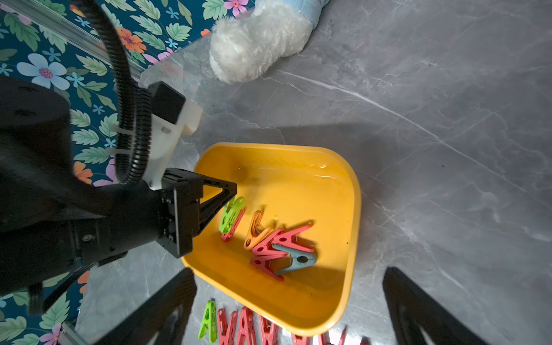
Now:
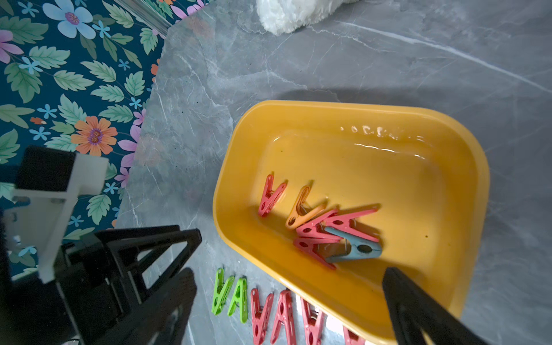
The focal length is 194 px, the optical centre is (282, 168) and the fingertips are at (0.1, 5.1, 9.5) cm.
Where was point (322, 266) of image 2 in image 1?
[272, 279]
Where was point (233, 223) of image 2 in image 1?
[199, 252]
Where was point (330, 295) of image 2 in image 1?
[277, 304]
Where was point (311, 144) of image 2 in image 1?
[262, 174]
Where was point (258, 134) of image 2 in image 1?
[217, 169]
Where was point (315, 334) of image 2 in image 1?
[270, 340]
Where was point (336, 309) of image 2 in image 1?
[280, 316]
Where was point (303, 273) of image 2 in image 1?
[256, 288]
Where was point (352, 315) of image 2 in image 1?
[294, 318]
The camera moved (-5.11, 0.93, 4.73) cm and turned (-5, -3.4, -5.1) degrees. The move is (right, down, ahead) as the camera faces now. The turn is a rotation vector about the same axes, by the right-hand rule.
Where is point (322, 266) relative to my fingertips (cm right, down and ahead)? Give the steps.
Match in image 1: (272, 279)
Lens distortion: small
Without the rotation = (272, 279) rotated by (5, 3.4, 5.1) degrees = (275, 257)
Parallax in x = 275 − 322 = -47 px
Pixels from centre = 275 − 282 = -7 px
Depth = (focal length × move right − pixels from centre × move ahead) / parallax = (194 × (-5.11) − (-7) × 4.73) / (-47) = (-991.34 − (-33.11)) / (-47) = -958.23 / (-47) = 20.4 cm
Right of the camera ≈ 4.2 cm
Down from the camera ≈ 9.6 cm
From the fingertips = (right, down, depth) − fingertips = (4.2, 9.6, 20.4) − (0.1, 5.1, 9.5) = (4.1, 4.5, 10.9) cm
Between the fingers? no
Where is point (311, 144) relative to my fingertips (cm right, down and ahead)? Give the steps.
Match in image 1: (262, 174)
Lens distortion: small
Without the rotation = (262, 174) rotated by (5, 3.4, 5.1) degrees = (274, 156)
Parallax in x = 274 − 311 = -37 px
Pixels from centre = 274 − 282 = -8 px
Depth = (focal length × move right − pixels from centre × move ahead) / parallax = (194 × (-5.11) − (-8) × 4.73) / (-37) = (-991.34 − (-37.84)) / (-37) = -953.5 / (-37) = 25.8 cm
Right of the camera ≈ 3.9 cm
Down from the camera ≈ -3.0 cm
From the fingertips = (right, down, depth) − fingertips = (3.9, -3.0, 25.8) − (0.1, 5.1, 9.5) = (3.8, -8.1, 16.3) cm
Between the fingers? no
